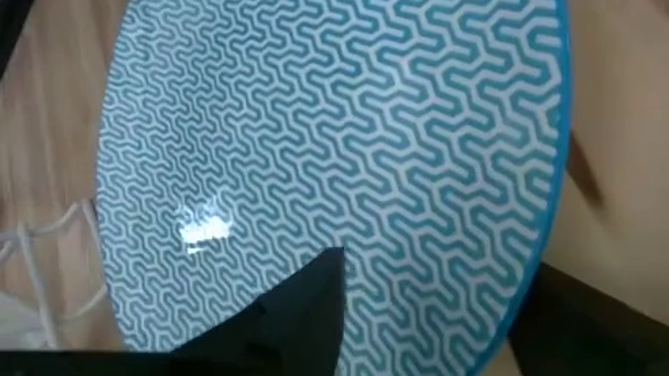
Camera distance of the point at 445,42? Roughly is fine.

10 cm.

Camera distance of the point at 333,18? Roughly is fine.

12 cm.

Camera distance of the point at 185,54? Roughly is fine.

17 cm.

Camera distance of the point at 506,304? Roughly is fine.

9 cm.

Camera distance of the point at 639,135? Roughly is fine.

8 cm.

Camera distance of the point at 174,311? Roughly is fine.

16 cm.

